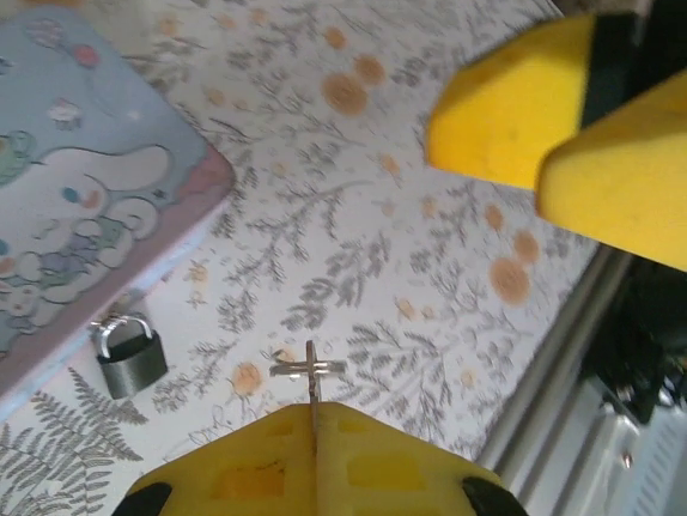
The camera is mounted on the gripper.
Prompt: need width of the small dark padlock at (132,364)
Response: Just about 1.2 in.

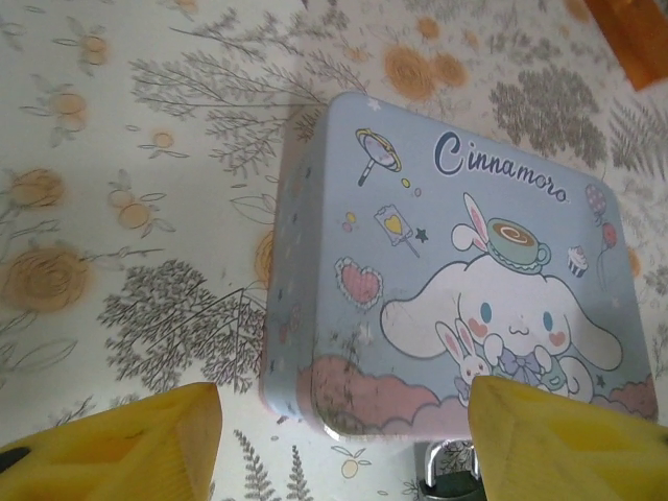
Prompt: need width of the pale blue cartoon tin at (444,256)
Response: Just about 5.0 in.

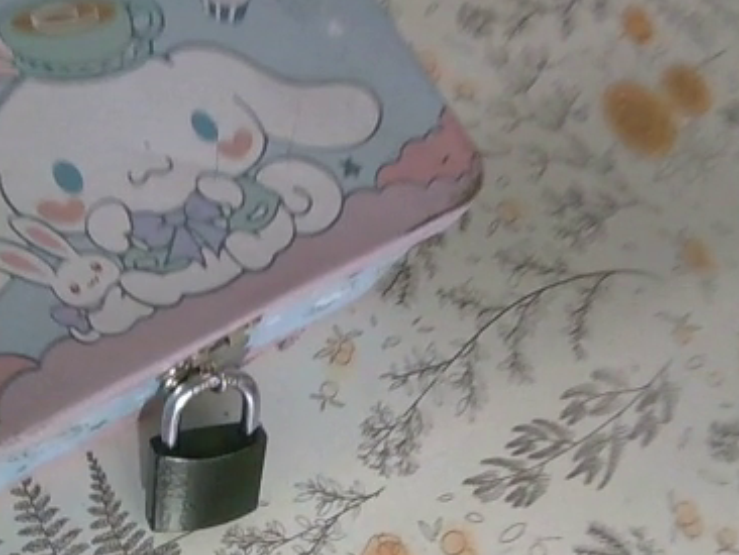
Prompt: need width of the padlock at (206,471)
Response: Just about 1.2 in.

